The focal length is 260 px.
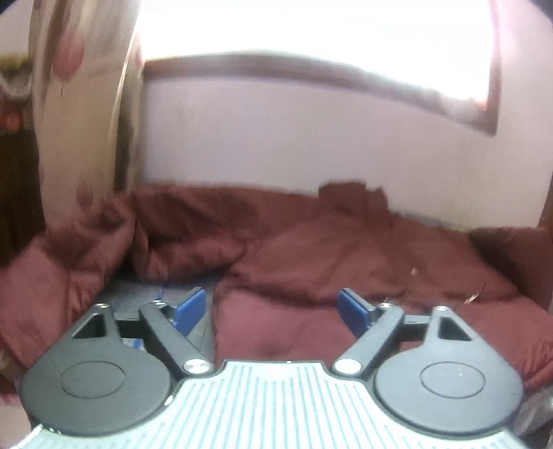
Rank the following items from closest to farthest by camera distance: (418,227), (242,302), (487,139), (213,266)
(242,302) → (213,266) → (418,227) → (487,139)

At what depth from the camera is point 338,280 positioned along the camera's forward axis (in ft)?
1.01

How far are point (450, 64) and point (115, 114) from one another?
986mm

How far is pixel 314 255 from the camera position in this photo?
343 mm

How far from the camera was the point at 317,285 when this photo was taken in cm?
29.5

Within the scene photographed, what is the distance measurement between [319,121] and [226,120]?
256mm

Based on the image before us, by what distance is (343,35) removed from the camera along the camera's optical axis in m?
0.55

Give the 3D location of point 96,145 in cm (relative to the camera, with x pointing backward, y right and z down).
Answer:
(-47.3, -43.2, -21.1)

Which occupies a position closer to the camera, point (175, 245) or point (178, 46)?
point (175, 245)

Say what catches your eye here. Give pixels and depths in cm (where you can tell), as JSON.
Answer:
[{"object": "large garment", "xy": [311, 249], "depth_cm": 35.5}, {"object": "patterned curtain", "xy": [80, 104], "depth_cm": 41.0}, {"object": "bright window", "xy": [311, 31]}]

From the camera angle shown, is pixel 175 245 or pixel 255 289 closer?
pixel 255 289

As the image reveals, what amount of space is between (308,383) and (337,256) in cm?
31.2

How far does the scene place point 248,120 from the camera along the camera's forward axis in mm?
649

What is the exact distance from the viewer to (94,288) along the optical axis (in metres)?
0.23

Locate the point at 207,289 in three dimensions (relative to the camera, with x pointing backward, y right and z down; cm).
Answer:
(-31.8, -9.1, 7.2)

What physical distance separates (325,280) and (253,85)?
0.56m

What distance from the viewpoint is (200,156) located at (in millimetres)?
694

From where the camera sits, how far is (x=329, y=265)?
1.092 ft
